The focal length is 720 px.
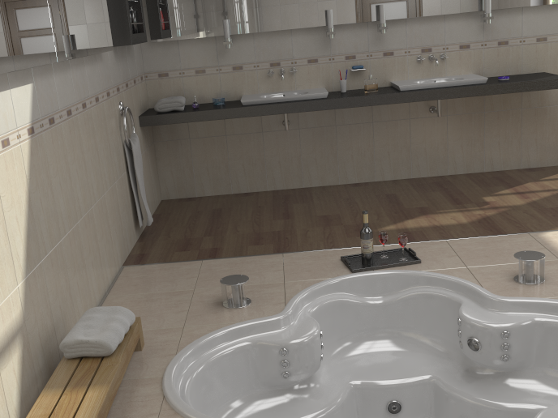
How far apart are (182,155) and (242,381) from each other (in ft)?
9.73

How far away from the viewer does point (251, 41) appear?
18.9ft

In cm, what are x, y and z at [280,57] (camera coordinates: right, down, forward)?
(1, -121, 580)

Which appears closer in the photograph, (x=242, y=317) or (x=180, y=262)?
(x=242, y=317)

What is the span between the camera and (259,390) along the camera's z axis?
3.43 meters

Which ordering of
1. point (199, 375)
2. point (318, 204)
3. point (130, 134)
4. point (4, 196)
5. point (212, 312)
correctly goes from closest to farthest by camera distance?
point (4, 196), point (199, 375), point (212, 312), point (130, 134), point (318, 204)

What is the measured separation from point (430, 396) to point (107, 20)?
2819 millimetres

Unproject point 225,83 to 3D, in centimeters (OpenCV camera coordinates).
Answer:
(-44, -102, 585)

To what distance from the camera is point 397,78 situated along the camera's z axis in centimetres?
585

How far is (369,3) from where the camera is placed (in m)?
5.62

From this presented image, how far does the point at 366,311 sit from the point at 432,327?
0.36 m

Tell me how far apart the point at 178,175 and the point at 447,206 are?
2244mm

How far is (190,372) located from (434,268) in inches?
61.0

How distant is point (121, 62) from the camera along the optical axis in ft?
16.3

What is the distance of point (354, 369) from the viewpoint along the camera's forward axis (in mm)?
3741

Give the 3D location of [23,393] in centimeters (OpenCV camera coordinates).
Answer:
(-97, 70, 270)

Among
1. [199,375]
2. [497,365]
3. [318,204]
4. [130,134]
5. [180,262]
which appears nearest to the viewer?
[199,375]

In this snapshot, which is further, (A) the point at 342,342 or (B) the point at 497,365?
(A) the point at 342,342

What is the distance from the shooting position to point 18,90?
2.94m

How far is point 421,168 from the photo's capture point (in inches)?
238

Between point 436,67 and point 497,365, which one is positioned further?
point 436,67

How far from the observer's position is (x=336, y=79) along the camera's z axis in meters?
5.85

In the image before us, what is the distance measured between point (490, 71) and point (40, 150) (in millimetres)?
3940
